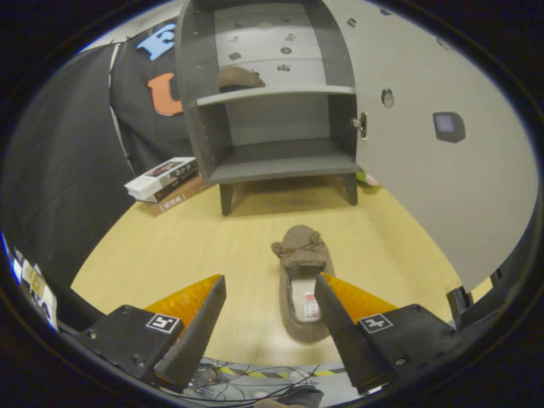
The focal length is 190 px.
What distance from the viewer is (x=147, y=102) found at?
63.1cm

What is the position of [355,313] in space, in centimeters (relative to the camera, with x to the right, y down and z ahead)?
(4.8, 7.1, 8.1)

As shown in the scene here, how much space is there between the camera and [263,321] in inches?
8.20

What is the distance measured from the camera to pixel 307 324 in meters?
0.159

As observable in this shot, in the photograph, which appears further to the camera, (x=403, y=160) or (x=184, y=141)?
(x=184, y=141)

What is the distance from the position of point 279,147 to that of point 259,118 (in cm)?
15.6

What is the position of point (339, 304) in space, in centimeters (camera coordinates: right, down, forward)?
(4.2, 6.9, 9.3)

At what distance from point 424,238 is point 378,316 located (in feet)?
1.203

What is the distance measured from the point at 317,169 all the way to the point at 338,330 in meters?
0.348

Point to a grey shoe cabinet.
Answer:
(267, 113)

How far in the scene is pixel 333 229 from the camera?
1.241 ft

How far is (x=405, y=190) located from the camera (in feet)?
0.717

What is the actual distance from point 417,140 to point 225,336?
1.276 ft

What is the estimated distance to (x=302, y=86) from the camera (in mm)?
302

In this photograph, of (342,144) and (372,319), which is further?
(342,144)

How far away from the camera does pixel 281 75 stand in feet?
1.510

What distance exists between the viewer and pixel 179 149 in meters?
0.782

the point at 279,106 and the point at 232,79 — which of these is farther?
the point at 279,106
